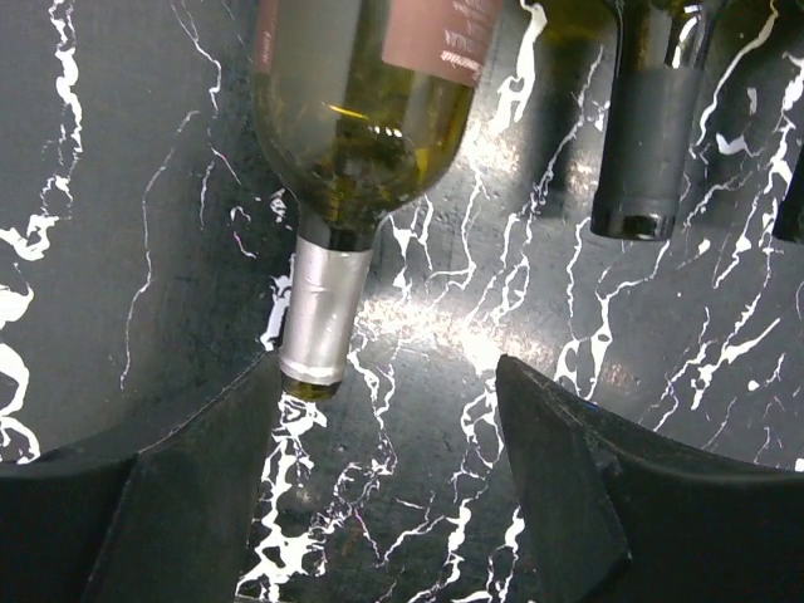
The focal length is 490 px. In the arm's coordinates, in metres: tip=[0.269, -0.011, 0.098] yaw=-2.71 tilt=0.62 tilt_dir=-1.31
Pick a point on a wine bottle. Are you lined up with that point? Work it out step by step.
Wine bottle: at (788, 229)
Spot straight below the gripper: (366, 296)
Gap right in the image: about 0.169 m
Gap up in the image: about 0.035 m
Image right, in the arm's axes = (cos(yaw), sin(yaw)) = (cos(-2.71), sin(-2.71)) = (-0.908, -0.418)
Image up, in the arm's axes = (-sin(yaw), cos(yaw)) = (0.418, -0.908)
Move = gap right * image right + gap up * image up = 0.169 * (-0.908, -0.418) + 0.035 * (0.418, -0.908) = (-0.139, -0.102) m
New position = tip + move = (0.269, -0.011) + (-0.139, -0.102) = (0.130, -0.113) m
Length of the move = sqrt((-0.139)^2 + (-0.102)^2) = 0.172 m
Lined up (within 0.02 m)? 0.172 >= 0.02, so no
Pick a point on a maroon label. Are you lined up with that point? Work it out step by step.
Maroon label: at (440, 38)
Spot straight below the gripper: (366, 296)
Gap right in the image: about 0.016 m
Gap up in the image: about 0.092 m
Image right, in the arm's axes = (cos(yaw), sin(yaw)) = (cos(-2.71), sin(-2.71)) = (-0.908, -0.418)
Image up, in the arm's axes = (-sin(yaw), cos(yaw)) = (0.418, -0.908)
Move = gap right * image right + gap up * image up = 0.016 * (-0.908, -0.418) + 0.092 * (0.418, -0.908) = (0.024, -0.090) m
New position = tip + move = (0.269, -0.011) + (0.024, -0.090) = (0.293, -0.101) m
Length of the move = sqrt(0.024^2 + (-0.090)^2) = 0.093 m
Lined up (within 0.02 m)? 0.093 >= 0.02, so no
